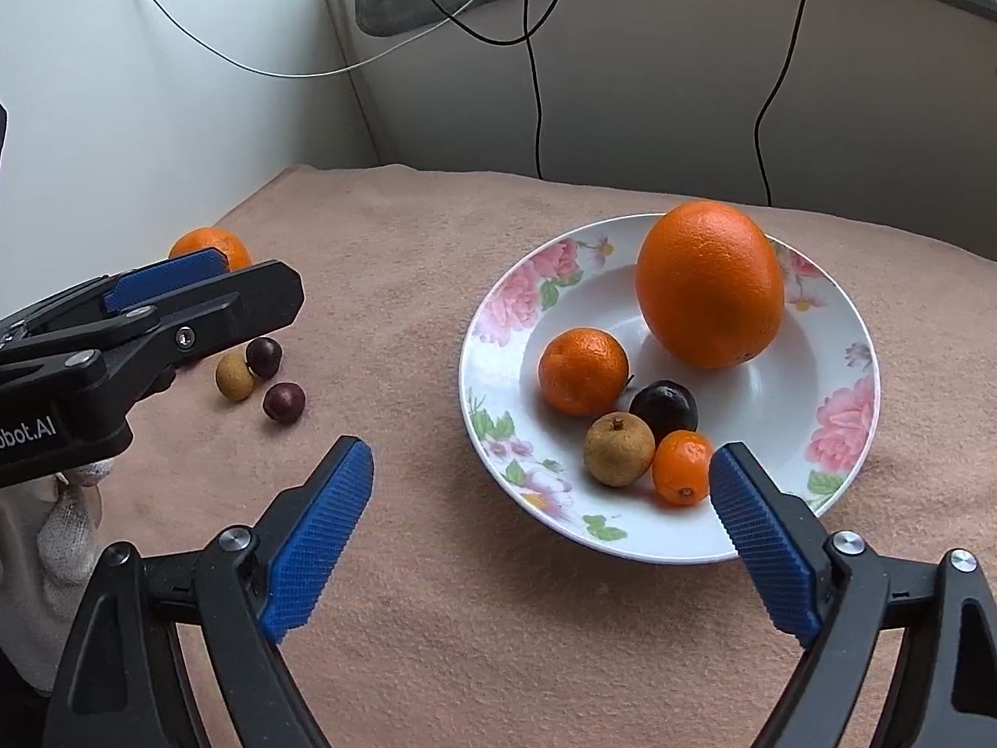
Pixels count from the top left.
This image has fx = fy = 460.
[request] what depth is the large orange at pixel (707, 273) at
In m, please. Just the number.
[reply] 0.168
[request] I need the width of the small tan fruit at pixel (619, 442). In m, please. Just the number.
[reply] 0.026
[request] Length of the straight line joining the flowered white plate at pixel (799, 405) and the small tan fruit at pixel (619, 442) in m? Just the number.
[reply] 0.084
